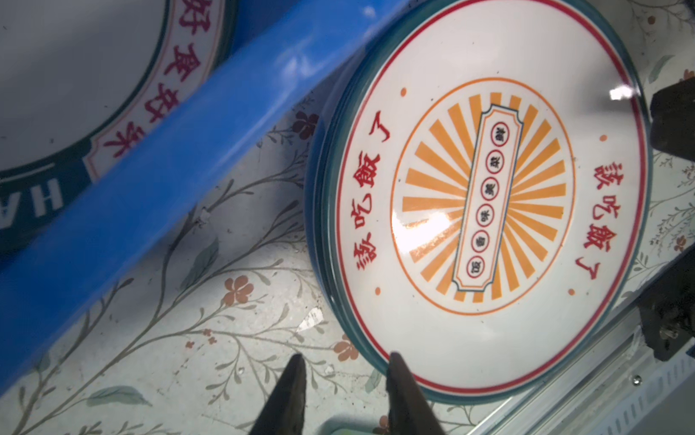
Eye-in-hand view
**Less than 7 centimeters from the camera: is that where the point at [8, 61] is?**
nope

**Say the depth of the point at [359, 179]. Use centimetres. Answer in a sentence.**
The camera is 12.8 centimeters from the point at [359, 179].

**how far away is the point at [594, 245] from the camera in this shot
Use centimetres. Tell me briefly.**
Approximately 18.1 centimeters.

